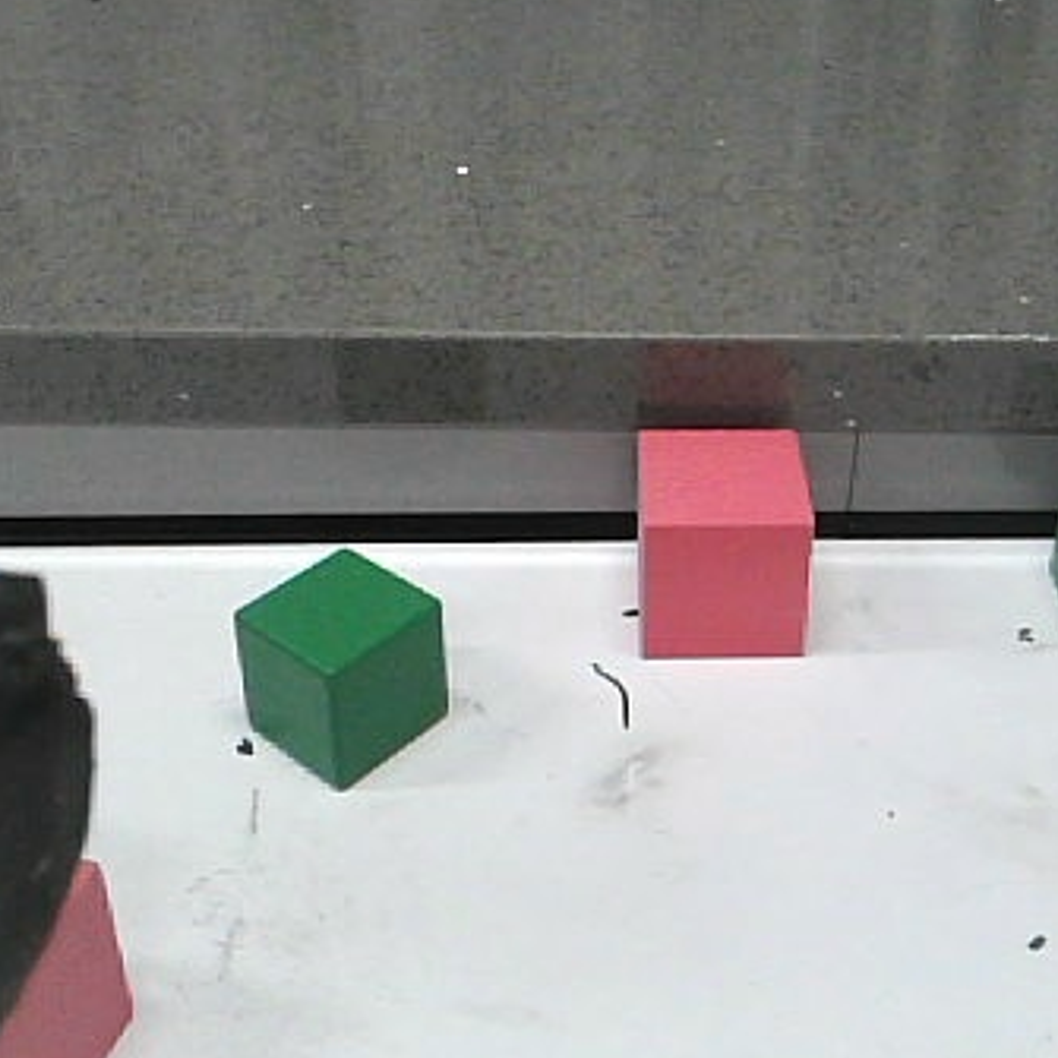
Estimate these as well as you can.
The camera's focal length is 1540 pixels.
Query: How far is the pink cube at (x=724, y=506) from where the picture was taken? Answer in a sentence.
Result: The camera is 53.5 cm from the pink cube at (x=724, y=506).
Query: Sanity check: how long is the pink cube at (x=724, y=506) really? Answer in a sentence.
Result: I'd put the pink cube at (x=724, y=506) at 8.1 cm.
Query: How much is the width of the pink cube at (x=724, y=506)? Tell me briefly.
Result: About 5.8 cm.
